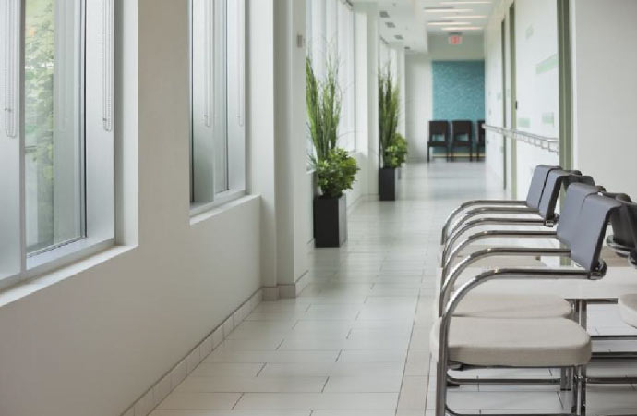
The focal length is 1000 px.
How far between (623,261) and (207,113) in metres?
2.35

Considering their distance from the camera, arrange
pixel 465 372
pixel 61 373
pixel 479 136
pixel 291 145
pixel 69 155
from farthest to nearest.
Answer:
pixel 479 136 → pixel 291 145 → pixel 465 372 → pixel 69 155 → pixel 61 373

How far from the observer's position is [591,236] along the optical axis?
10.4 ft

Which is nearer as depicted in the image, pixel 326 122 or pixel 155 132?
pixel 155 132

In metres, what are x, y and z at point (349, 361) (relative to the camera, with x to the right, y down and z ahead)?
(0.15, 0.73, 4.75)

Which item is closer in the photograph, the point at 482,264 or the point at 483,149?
the point at 482,264

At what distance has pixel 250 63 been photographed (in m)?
6.48

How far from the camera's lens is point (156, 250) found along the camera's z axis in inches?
161

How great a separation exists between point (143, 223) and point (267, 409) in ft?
2.88

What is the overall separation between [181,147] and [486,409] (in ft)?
5.79

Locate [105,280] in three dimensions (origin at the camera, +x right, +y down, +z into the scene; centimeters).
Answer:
(-74, 25, 346)

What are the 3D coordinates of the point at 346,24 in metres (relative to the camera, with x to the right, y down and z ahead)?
(0.39, -2.54, 13.85)

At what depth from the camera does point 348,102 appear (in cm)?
1402

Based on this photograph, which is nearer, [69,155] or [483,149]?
[69,155]

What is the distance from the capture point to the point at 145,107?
3.93 m

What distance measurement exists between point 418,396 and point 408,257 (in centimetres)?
451

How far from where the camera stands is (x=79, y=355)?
3.20 metres

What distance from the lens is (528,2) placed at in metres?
10.9

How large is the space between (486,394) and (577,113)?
3.04 metres

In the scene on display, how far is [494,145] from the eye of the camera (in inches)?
782

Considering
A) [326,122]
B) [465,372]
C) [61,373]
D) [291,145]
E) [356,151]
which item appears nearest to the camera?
[61,373]

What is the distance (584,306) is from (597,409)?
0.61 meters

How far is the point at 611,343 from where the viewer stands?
16.3 feet
